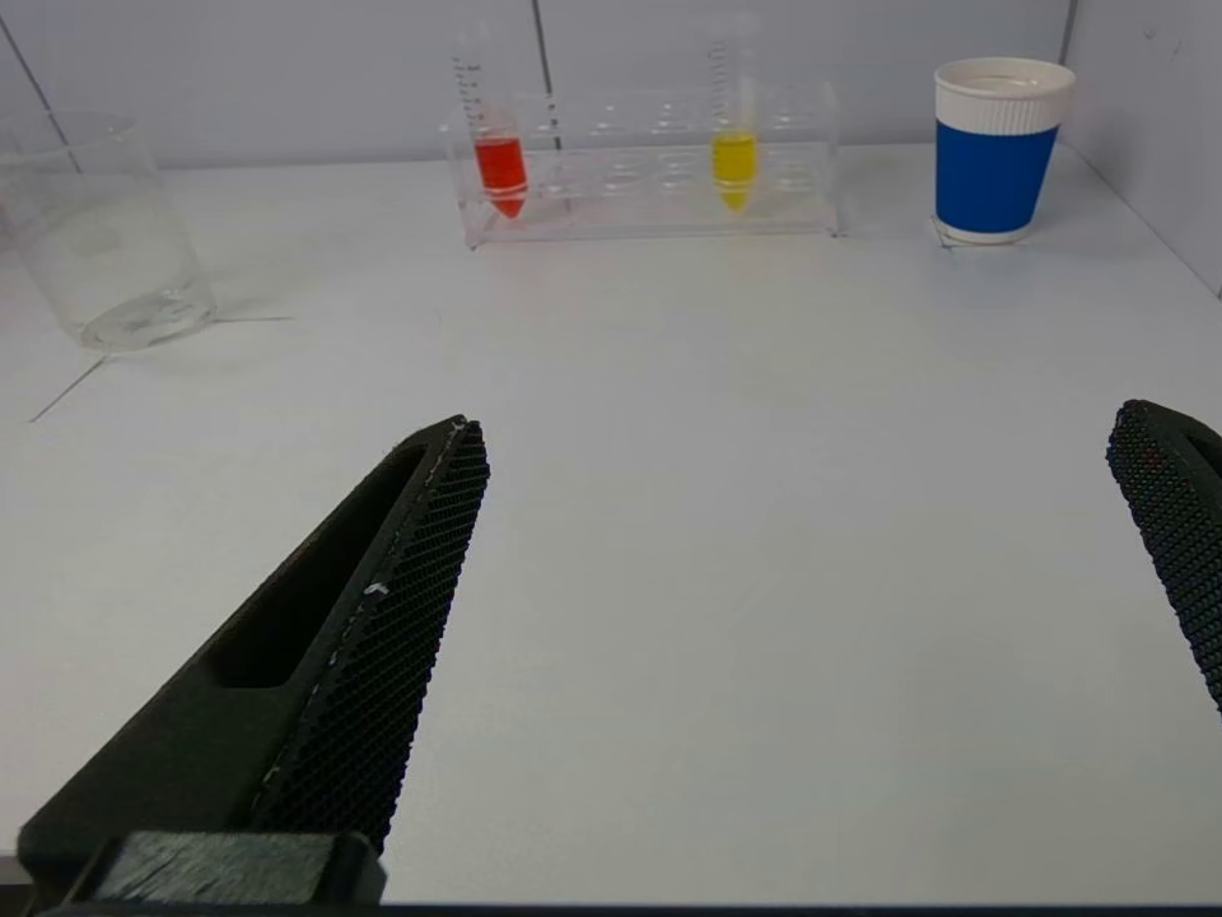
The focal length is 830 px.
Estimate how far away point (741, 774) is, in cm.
23.6
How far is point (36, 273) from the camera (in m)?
0.41
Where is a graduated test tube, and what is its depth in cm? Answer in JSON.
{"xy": [493, 97], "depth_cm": 54.9}
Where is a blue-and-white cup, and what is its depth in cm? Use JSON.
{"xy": [1002, 93], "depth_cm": 44.3}
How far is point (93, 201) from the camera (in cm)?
40.1
